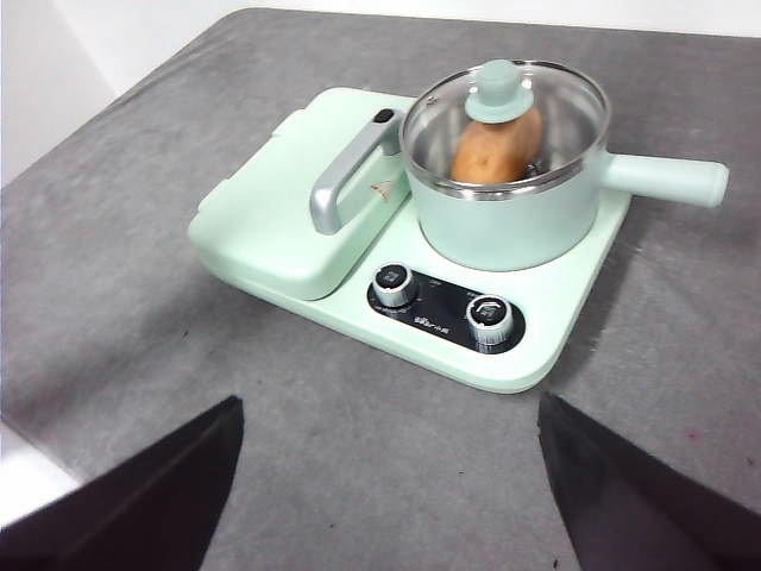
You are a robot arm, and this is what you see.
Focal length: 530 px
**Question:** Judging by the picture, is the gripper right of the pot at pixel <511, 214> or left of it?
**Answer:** left

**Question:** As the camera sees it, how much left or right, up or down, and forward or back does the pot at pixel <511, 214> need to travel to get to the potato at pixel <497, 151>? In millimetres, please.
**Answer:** 5 left; 52 up; 27 forward

